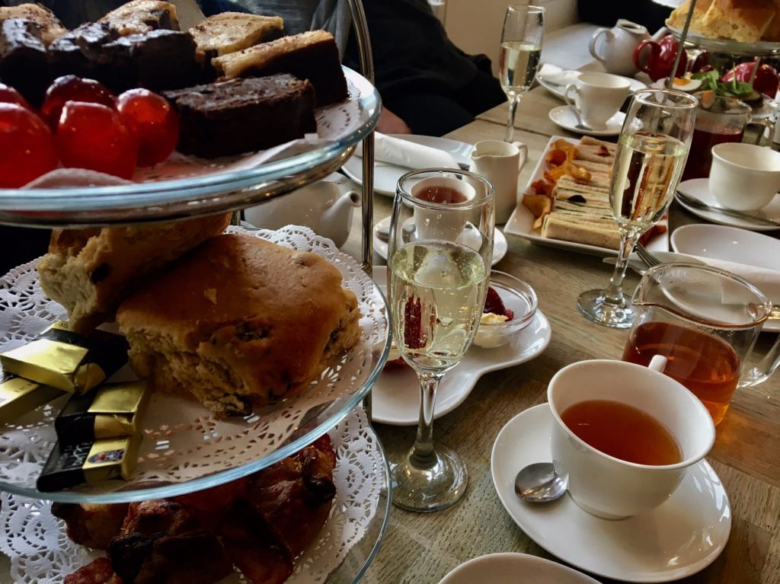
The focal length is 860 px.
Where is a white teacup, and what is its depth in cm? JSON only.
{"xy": [611, 472], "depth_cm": 44.1}
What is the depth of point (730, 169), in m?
0.752
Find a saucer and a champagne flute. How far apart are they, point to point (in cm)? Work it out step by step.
Saucer: pixel (608, 539), depth ≈ 46.6 cm
Champagne flute: pixel (436, 309), depth ≈ 46.7 cm
Difference in the image plane ≈ 15.5 cm
Depth difference = 46.7 - 46.6 = 0.1 cm
Straight-line distance = √(difference in the image plane² + depth difference²) = √(15.5² + 0.1²) = 15.5 cm
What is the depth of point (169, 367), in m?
0.412
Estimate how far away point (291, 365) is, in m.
0.406
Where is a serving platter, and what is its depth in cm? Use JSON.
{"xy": [533, 235], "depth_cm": 73.7}
